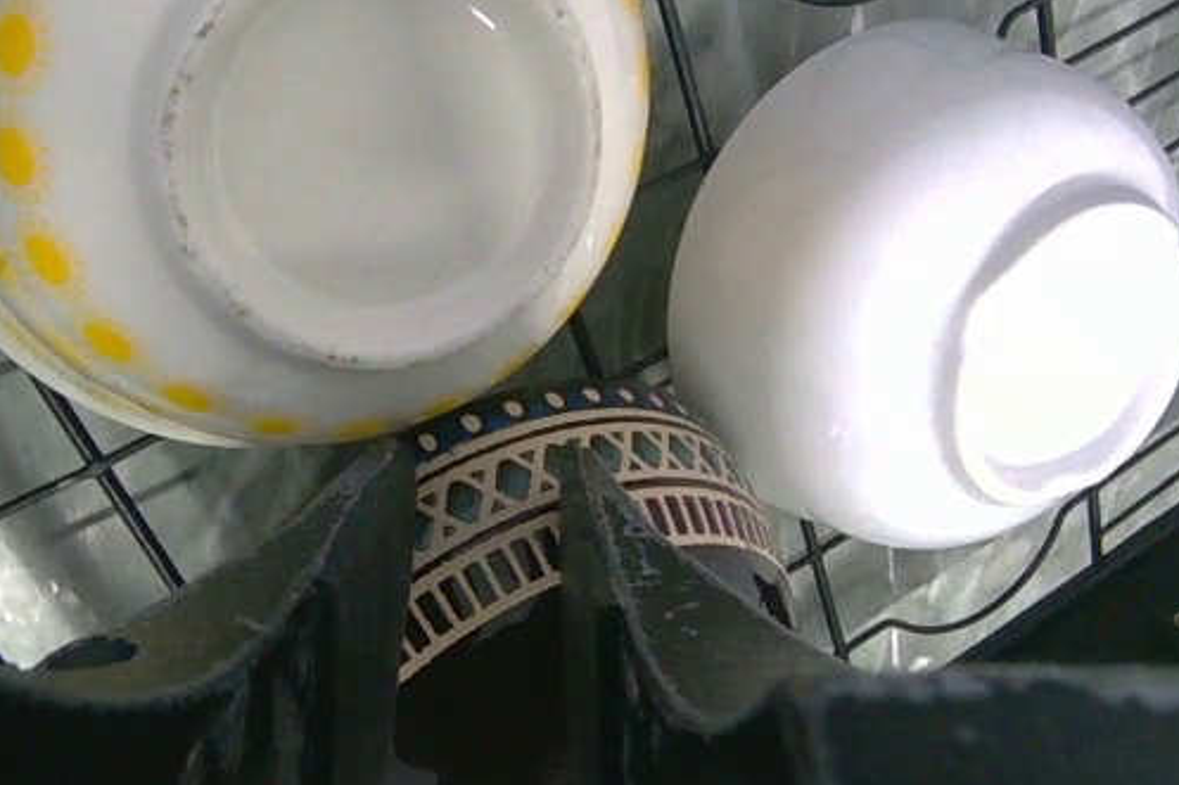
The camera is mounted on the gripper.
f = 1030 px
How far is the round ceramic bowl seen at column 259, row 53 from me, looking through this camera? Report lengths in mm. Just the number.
113
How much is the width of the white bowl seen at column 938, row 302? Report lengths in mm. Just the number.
96
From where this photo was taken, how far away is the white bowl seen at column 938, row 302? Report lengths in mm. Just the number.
173
